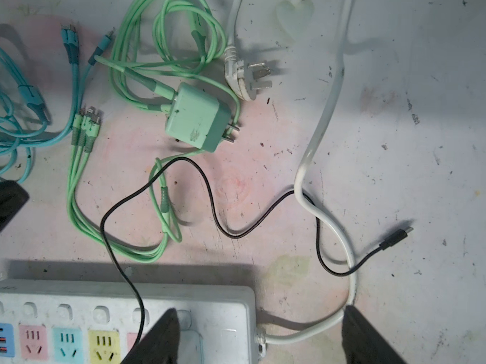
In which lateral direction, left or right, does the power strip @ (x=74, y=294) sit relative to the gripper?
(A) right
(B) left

(B)

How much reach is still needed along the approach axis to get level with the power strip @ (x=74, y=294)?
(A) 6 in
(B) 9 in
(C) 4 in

(C)

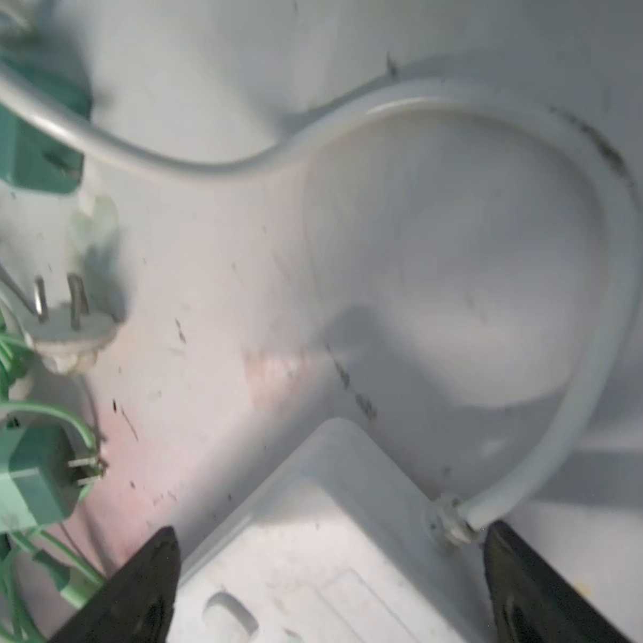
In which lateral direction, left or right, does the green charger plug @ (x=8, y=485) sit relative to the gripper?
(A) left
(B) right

(A)

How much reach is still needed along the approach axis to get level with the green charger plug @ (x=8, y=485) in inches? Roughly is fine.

2 in

